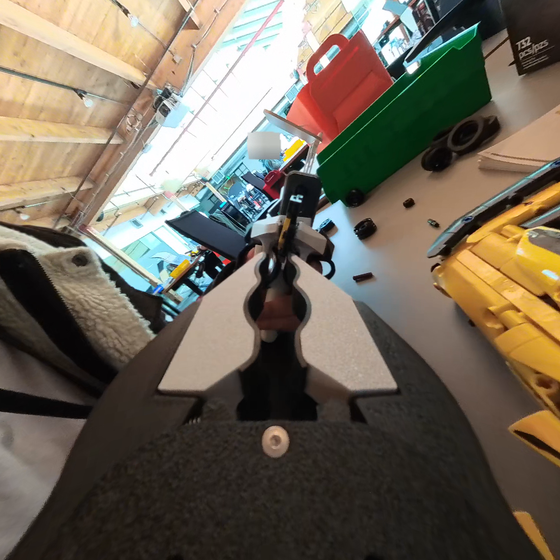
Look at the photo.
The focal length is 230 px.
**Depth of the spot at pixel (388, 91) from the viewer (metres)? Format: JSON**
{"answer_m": 0.520}

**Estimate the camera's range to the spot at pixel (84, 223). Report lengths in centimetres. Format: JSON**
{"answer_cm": 497.4}

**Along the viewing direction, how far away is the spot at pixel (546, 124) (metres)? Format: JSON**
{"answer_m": 0.232}

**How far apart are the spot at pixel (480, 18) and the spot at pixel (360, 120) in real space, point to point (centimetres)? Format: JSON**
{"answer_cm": 43.1}

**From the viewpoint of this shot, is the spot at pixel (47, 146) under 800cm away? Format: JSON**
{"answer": true}

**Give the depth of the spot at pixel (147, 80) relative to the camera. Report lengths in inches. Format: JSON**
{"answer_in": 146.8}

